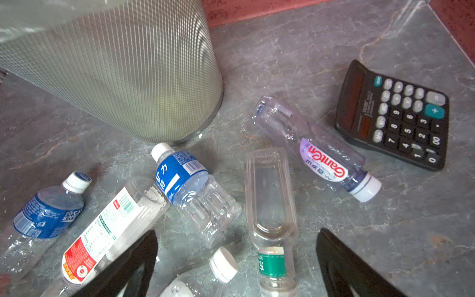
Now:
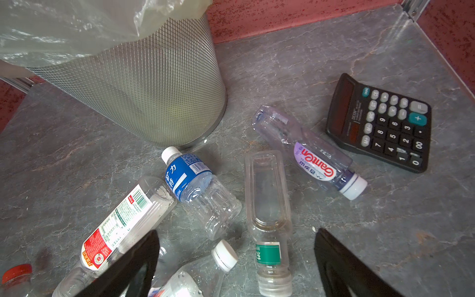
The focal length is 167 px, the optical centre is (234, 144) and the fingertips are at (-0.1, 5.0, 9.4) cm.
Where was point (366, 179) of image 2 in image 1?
[377, 178]
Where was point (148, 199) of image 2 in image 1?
[136, 204]
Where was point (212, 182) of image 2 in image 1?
[208, 182]
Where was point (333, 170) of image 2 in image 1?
[344, 170]
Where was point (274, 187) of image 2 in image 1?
[276, 187]
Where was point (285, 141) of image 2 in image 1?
[289, 137]
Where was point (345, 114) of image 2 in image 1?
[356, 107]
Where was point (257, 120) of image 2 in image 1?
[258, 113]
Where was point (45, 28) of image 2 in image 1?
out of view
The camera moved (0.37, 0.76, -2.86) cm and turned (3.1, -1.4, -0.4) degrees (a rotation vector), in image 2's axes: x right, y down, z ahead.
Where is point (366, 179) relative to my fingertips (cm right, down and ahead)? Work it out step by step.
Match in image 1: (377, 178)
Lens distortion: small
Without the rotation = (377, 178) rotated by (-3.1, 1.4, 0.4) degrees = (386, 189)
Shift in x = 386 - 366 = 20 px
Pixels from centre = 386 - 234 = 152 px
Depth = (focal length * move right - pixels from centre * move ahead) / shift = (167 * 0.37 - 152 * (-2.86)) / 20 = (61.79 - (-434.72)) / 20 = 496.51 / 20 = 24.8 cm
Right of the camera ~ 19.6 cm
Down from the camera ~ 4.9 cm
Offset = (right, down, depth) - fingertips = (19.6, 4.9, 24.8) - (-0.1, 5.0, 9.4) = (19.7, -0.1, 15.4) cm
Between the fingers? no
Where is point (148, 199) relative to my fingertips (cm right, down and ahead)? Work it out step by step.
Match in image 1: (136, 204)
Lens distortion: small
Without the rotation = (136, 204) rotated by (-3.1, 1.4, 0.4) degrees = (139, 213)
Shift in y = 213 - 199 = 14 px
Pixels from centre = 213 - 144 = 69 px
Depth = (focal length * move down - pixels from centre * move ahead) / shift = (167 * 0.76 - 69 * (-2.86)) / 14 = (126.92 - (-197.34)) / 14 = 324.26 / 14 = 23.2 cm
Right of the camera ~ -12.0 cm
Down from the camera ~ 7.1 cm
Offset = (right, down, depth) - fingertips = (-12.0, 7.1, 23.2) - (-0.1, 5.0, 9.4) = (-11.9, 2.1, 13.8) cm
Between the fingers? no
